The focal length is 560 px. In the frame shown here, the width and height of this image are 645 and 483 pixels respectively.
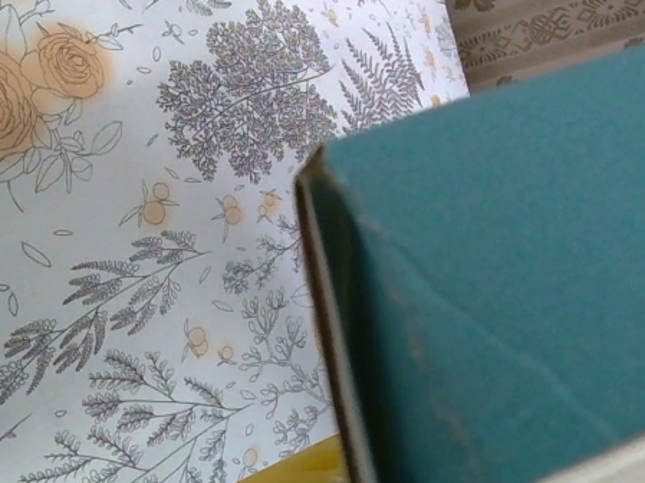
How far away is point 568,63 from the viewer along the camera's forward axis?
1.901 feet

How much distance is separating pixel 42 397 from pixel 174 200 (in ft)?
0.333

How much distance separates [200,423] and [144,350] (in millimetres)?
46

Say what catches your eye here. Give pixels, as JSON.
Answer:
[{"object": "paper box", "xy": [594, 230]}]

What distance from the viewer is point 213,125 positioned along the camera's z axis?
0.962 ft

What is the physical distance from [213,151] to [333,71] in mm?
137

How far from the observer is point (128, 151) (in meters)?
0.252

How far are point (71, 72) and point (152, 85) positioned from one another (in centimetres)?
3.9

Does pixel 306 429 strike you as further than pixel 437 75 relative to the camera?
No

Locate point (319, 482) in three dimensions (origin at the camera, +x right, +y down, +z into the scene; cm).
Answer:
(0.0, 3.2, 7.4)

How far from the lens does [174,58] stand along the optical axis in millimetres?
279

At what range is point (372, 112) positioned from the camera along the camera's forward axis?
0.424 meters

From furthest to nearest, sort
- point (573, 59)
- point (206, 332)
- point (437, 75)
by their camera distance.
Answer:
point (573, 59) → point (437, 75) → point (206, 332)

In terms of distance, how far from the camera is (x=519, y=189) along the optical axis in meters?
0.052

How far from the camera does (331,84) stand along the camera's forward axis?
1.259 feet

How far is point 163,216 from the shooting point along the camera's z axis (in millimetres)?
261

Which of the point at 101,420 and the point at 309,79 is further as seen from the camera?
the point at 309,79

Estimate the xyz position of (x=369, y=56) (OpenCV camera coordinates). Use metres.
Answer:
(0.037, -0.141, 0.431)
